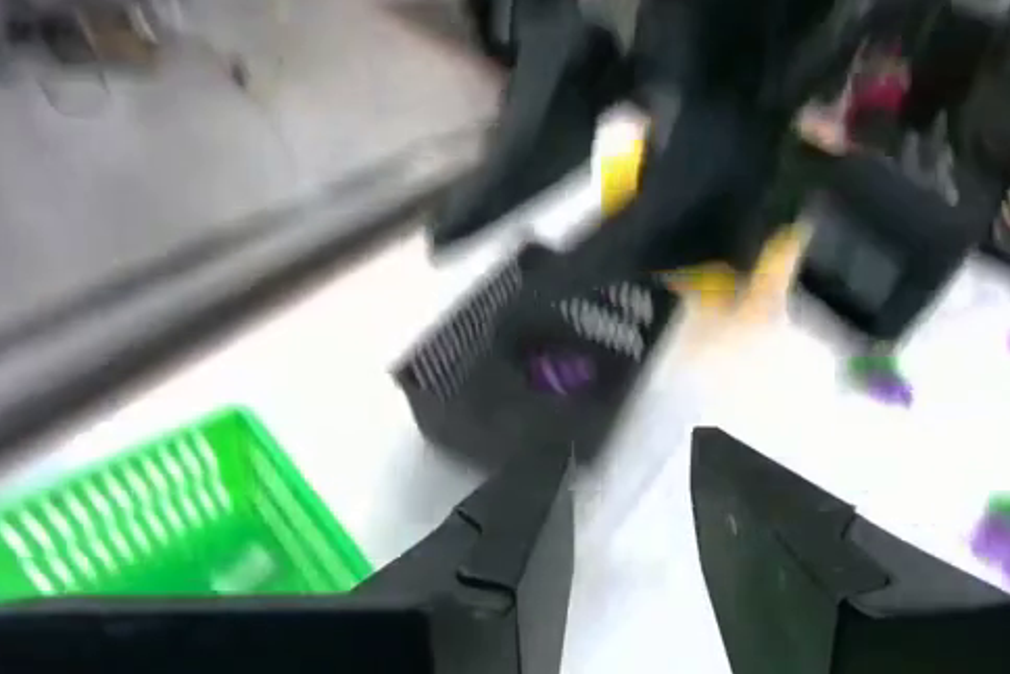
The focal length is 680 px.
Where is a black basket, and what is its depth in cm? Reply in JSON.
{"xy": [602, 322], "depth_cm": 43.9}
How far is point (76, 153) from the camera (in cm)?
195.8
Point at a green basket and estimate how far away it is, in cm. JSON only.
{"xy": [195, 518], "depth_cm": 30.1}
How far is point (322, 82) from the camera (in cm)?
253.3
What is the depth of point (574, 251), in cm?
18.4
